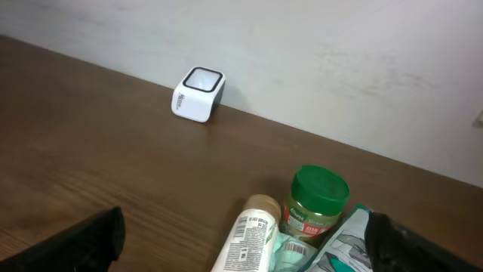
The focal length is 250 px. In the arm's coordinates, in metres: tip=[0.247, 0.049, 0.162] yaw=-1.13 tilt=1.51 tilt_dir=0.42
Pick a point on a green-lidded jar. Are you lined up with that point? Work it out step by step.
Green-lidded jar: pixel (315, 200)
Where the gripper would land if it went straight down: below the picture
Offset right in the picture ≈ 0.103 m
Offset up in the picture ≈ 0.135 m
Picture right, in the arm's axes = (cos(yaw), sin(yaw)) = (cos(-1.13), sin(-1.13)) = (0.427, -0.904)
Picture up, in the arm's axes = (-sin(yaw), cos(yaw)) = (0.904, 0.427)
Move = offset right × picture right + offset up × picture up = 0.103 × (0.427, -0.904) + 0.135 × (0.904, 0.427) = (0.166, -0.035) m
New position = tip + move = (0.247, 0.049) + (0.166, -0.035) = (0.413, 0.014) m
Distance to move = √(0.166² + (-0.035)²) = 0.170 m
Lined up (within 0.02 m)? 0.170 ≥ 0.02, so no
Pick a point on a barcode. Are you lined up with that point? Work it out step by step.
Barcode: pixel (242, 222)
Where the gripper would land if it went straight down: below the picture
Offset right in the picture ≈ 0.030 m
Offset up in the picture ≈ 0.124 m
Picture right, in the arm's axes = (cos(yaw), sin(yaw)) = (cos(-1.13), sin(-1.13)) = (0.427, -0.904)
Picture up, in the arm's axes = (-sin(yaw), cos(yaw)) = (0.904, 0.427)
Move = offset right × picture right + offset up × picture up = 0.030 × (0.427, -0.904) + 0.124 × (0.904, 0.427) = (0.125, 0.026) m
New position = tip + move = (0.247, 0.049) + (0.125, 0.026) = (0.372, 0.075) m
Distance to move = √(0.125² + 0.026²) = 0.128 m
Lined up (within 0.02 m)? 0.128 ≥ 0.02, so no
